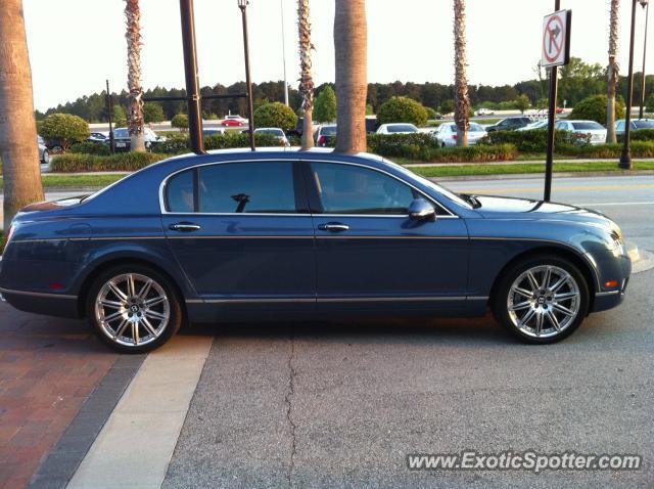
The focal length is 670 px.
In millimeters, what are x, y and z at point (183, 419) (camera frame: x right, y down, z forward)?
(-892, 1089, 4152)

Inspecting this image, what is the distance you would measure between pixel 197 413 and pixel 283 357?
1.08m

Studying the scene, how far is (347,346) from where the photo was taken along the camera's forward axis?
17.7ft

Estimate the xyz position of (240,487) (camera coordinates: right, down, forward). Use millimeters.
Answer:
(-437, 1227, 3379)

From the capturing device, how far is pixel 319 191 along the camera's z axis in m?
5.34

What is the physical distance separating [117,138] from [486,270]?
32.4 meters

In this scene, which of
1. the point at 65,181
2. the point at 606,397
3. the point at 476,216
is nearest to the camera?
the point at 606,397

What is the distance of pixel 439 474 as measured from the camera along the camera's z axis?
348 cm

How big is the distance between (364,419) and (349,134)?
6.40 metres

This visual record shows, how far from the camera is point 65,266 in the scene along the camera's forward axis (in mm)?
5246

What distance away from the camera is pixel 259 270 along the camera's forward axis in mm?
5254

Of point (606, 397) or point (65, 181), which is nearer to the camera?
point (606, 397)

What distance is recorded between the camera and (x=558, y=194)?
49.5ft

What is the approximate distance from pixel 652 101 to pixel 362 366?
67.7 metres

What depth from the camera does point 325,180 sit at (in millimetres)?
5371

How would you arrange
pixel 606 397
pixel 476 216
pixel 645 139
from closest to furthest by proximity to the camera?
1. pixel 606 397
2. pixel 476 216
3. pixel 645 139

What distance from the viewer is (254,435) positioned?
3928 millimetres

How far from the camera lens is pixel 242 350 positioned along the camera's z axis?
5383mm

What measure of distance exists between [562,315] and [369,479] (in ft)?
8.66

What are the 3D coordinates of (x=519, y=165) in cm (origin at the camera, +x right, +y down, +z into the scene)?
(646, -266, 2242)

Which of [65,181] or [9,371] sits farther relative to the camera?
[65,181]

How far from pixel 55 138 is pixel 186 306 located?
1518 inches

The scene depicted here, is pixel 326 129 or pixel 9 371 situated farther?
pixel 326 129
